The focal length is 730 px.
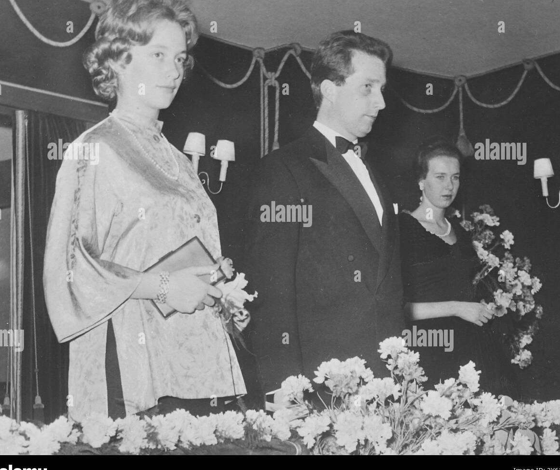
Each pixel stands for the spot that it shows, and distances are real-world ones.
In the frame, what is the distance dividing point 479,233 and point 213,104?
1.40m

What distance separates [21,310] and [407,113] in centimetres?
198

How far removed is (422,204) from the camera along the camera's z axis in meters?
3.47

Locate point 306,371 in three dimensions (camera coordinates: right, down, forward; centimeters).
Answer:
(12, 61, 327)

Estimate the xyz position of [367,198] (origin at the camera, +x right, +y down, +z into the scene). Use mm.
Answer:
(405, -169, 3378)

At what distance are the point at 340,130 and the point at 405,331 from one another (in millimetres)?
981

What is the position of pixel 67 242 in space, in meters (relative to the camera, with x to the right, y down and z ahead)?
(-0.92, 0.03, 3.19)

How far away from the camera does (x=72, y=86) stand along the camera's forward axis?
331cm

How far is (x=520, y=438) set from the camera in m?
3.32

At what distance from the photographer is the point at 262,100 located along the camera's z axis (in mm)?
3417

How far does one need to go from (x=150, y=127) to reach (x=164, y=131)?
64mm

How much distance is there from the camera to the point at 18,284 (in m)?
3.23

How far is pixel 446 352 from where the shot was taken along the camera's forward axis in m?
3.39

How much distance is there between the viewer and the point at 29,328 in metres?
3.23

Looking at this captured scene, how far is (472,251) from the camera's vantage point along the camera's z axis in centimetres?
346

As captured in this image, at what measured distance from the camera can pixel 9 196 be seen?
3277mm

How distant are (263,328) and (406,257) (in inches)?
29.4

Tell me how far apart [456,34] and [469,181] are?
0.72 meters
